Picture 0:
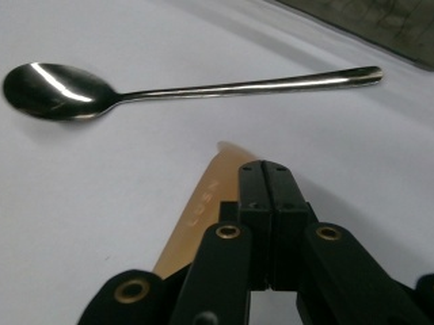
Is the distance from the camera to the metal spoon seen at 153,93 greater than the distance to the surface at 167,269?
Yep
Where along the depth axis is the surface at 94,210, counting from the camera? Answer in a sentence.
The z-distance from the camera to the surface at 94,210 is 13.4 centimeters.
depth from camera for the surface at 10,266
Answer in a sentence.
From the lens, the surface at 10,266 is about 13.0 centimeters away.
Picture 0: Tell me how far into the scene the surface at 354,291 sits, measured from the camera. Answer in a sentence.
The distance between the lens and the surface at 354,291 is 4.9 centimeters.
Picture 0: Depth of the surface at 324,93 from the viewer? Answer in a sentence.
Seen from the camera, the surface at 324,93 lies at a depth of 13.9 centimeters.
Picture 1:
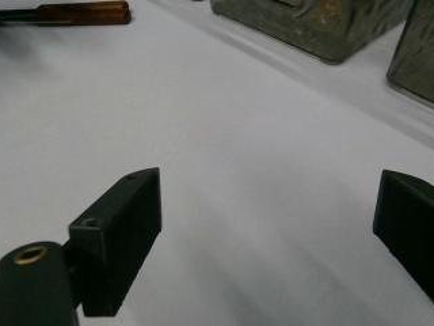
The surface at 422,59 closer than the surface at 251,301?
Nope
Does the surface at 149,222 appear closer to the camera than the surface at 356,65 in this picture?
Yep
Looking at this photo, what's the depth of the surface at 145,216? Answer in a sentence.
Judging by eye, the surface at 145,216 is 8.5 centimeters from the camera.
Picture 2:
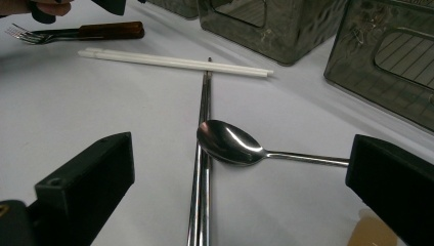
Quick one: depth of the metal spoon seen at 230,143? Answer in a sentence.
The metal spoon seen at 230,143 sits 15.8 centimeters from the camera.
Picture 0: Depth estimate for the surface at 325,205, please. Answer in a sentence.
The camera is separated from the surface at 325,205 by 11.9 centimeters.
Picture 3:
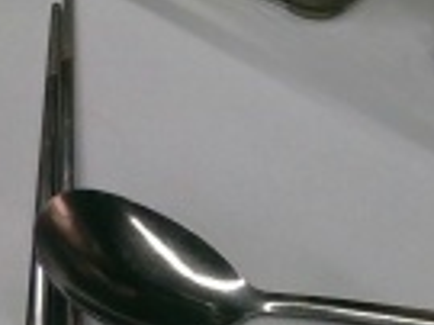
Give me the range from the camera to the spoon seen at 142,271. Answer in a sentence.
In this image, the depth of the spoon seen at 142,271 is roughly 15.1 centimeters.
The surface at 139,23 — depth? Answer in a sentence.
The surface at 139,23 appears at a camera distance of 23.6 centimeters.
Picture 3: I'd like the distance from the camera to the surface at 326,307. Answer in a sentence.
The z-distance from the camera to the surface at 326,307 is 16.1 centimeters.
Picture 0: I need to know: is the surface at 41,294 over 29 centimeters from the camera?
Nope
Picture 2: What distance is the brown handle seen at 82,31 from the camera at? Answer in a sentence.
The camera sees the brown handle seen at 82,31 at a depth of 31.7 centimeters.
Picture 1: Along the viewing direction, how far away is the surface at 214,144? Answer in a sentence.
From the lens, the surface at 214,144 is about 17.4 centimeters away.
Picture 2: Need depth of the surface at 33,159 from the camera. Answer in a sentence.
The distance between the camera and the surface at 33,159 comes out to 18.5 centimeters.
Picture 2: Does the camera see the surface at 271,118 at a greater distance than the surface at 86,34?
Nope
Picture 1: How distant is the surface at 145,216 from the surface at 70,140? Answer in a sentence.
A string stretched from the surface at 70,140 to the surface at 145,216 would measure 13.5 centimeters.
